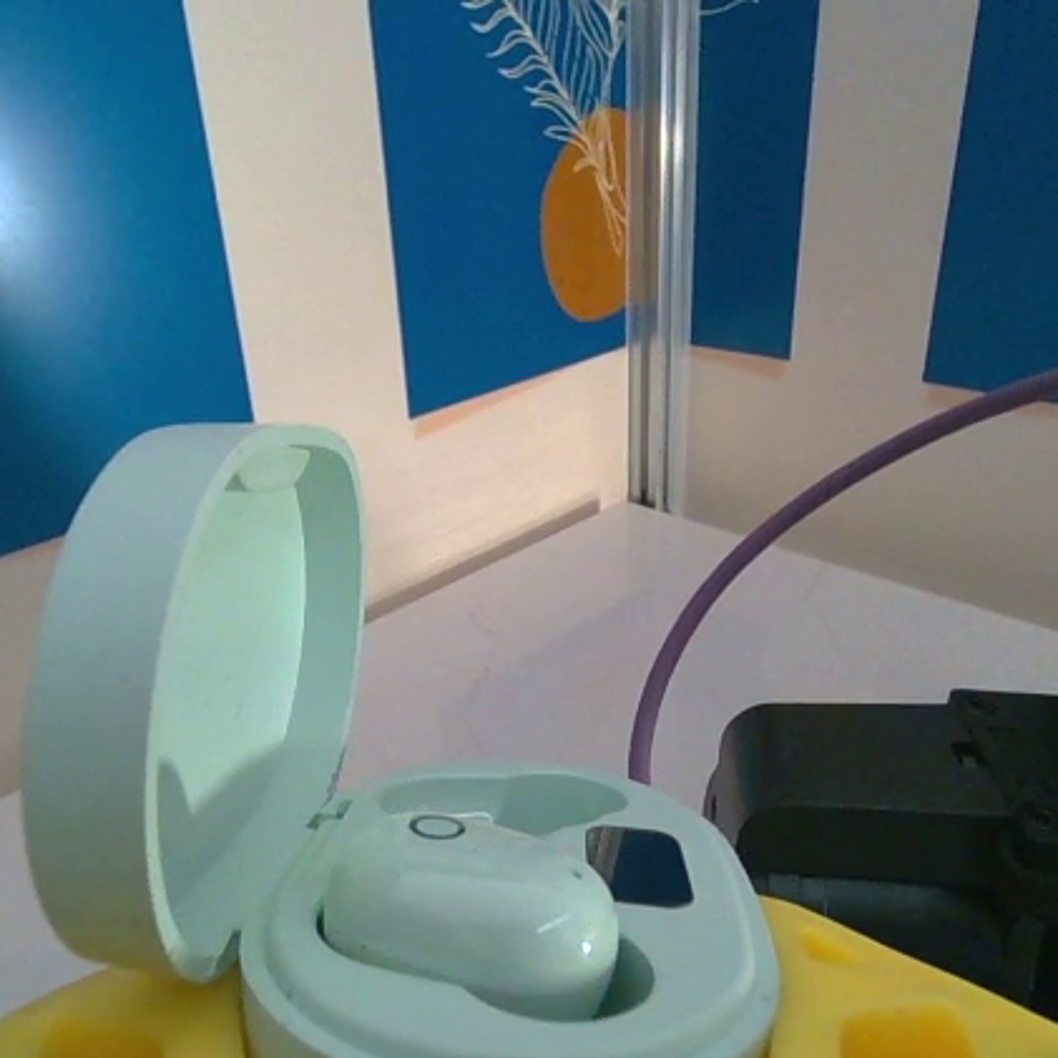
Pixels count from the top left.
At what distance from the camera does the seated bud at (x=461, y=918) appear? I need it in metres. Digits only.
0.06
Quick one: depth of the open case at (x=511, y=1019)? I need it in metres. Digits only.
0.06
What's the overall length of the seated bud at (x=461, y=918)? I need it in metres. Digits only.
0.02
